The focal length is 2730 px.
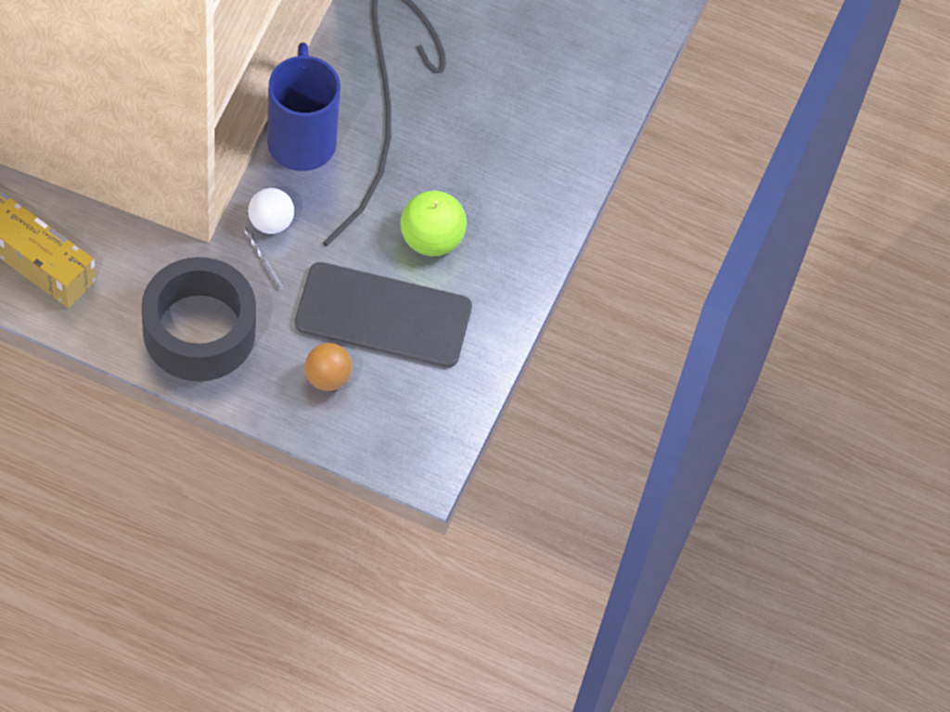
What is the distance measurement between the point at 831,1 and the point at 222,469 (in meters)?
1.08

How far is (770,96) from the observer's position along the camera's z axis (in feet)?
11.92

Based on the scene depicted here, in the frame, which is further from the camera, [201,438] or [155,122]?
[201,438]

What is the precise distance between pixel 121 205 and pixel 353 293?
0.24 metres

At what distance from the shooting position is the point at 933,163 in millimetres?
3605

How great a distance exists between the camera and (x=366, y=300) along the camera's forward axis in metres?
2.55

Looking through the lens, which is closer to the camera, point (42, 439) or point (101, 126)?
point (101, 126)

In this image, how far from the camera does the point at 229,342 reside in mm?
2473

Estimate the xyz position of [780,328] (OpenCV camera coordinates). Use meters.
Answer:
(0.389, -0.035, 3.469)

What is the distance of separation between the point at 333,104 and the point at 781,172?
2.157 feet

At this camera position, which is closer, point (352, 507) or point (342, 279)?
point (342, 279)

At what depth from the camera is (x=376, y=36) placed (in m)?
2.69

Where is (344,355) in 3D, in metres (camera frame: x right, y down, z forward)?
(-0.119, 0.000, 2.487)

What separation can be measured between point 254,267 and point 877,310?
3.858ft

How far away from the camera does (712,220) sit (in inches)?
139.23

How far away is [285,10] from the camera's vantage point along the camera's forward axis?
268.7cm

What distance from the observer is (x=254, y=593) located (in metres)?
3.24
